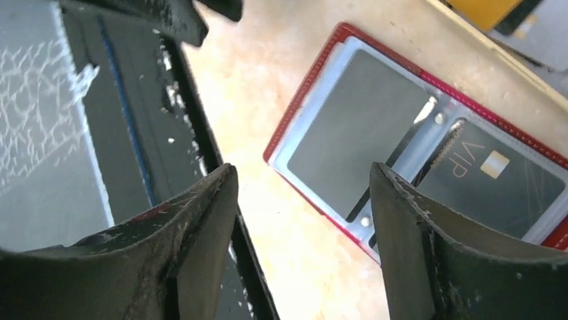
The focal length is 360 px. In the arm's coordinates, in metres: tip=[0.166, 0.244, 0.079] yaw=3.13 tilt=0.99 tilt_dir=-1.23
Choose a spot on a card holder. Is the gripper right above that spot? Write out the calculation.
Card holder: pixel (373, 112)
Going straight down, the gripper lands at: (356, 161)
Offset right in the image: about 0.010 m
Offset up in the image: about 0.027 m
Image right, in the arm's axes = (cos(yaw), sin(yaw)) = (cos(3.13), sin(3.13)) = (-1.000, 0.012)
Image up, in the arm's axes = (-sin(yaw), cos(yaw)) = (-0.012, -1.000)
Move = offset right * image right + offset up * image up = 0.010 * (-1.000, 0.012) + 0.027 * (-0.012, -1.000) = (-0.010, -0.027) m
Goal = tip + move = (0.166, 0.244) + (-0.010, -0.027) = (0.156, 0.217) m
Distance to move = sqrt((-0.010)^2 + (-0.027)^2) = 0.029 m
Lined up (within 0.02 m)? 0.029 >= 0.02, so no
